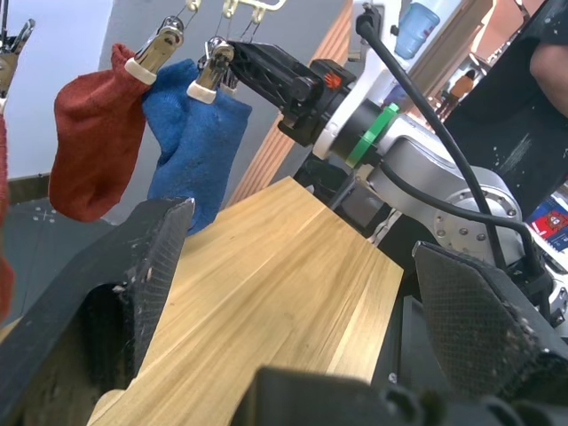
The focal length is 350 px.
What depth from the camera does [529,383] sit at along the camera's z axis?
61mm

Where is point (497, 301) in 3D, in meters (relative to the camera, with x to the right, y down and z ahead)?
(0.043, 0.019, 0.070)

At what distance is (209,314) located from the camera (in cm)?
35.3

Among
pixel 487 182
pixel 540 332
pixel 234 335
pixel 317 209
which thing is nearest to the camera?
pixel 540 332

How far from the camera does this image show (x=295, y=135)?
252 millimetres

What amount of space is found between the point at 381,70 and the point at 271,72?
7.1cm

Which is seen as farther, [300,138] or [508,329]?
[300,138]

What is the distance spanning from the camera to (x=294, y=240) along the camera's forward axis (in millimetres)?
517

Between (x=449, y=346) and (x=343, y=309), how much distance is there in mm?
375

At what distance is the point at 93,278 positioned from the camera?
6.0cm

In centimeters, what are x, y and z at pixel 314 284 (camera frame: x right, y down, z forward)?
(4.0, 9.8, 46.1)

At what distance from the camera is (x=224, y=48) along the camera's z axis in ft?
0.74

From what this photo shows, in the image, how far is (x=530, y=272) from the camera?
0.23 m

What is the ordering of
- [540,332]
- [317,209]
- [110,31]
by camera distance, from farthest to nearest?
[110,31] > [317,209] > [540,332]

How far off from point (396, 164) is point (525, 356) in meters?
0.19

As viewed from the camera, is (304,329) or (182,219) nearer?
(182,219)

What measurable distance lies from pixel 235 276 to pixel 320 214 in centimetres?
24.3

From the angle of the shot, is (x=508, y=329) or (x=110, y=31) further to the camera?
(x=110, y=31)

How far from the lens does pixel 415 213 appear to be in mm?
247

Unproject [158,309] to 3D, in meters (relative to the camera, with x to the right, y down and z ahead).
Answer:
(-0.028, 0.022, 0.077)

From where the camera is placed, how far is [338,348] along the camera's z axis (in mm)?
391

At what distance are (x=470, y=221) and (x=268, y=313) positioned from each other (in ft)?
0.79

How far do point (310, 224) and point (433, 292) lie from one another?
0.47m
